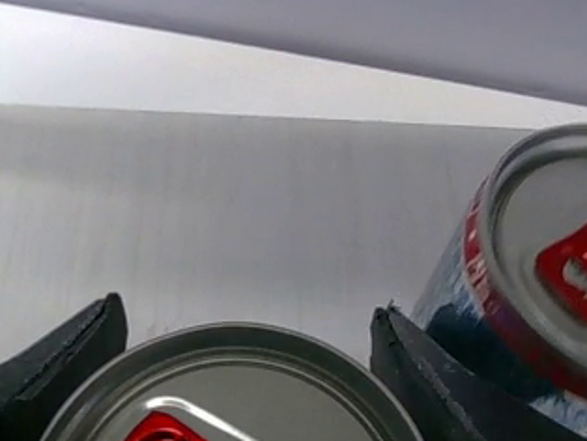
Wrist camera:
If I'm looking through this camera, how far away is the shelf near x=152, y=202?
=> 27.1 cm
Next, the distance between the shelf near x=152, y=202 and the spot at x=96, y=88.
=> 14.0 cm
At what distance from the camera does the spot at x=172, y=406 appear?
=> 9.6 cm
Camera-to-spot at x=243, y=365 range?
=> 9.9 cm
In this photo, does the spot at x=443, y=221 lie less than 20 cm from the point the shot was taken from?
=> Nope
How far is the spot at x=172, y=406 away from the spot at x=281, y=62?
=> 33.5 cm
I need to know which is nearer the camera, the spot at x=96, y=88 or the spot at x=118, y=363.
=> The spot at x=118, y=363
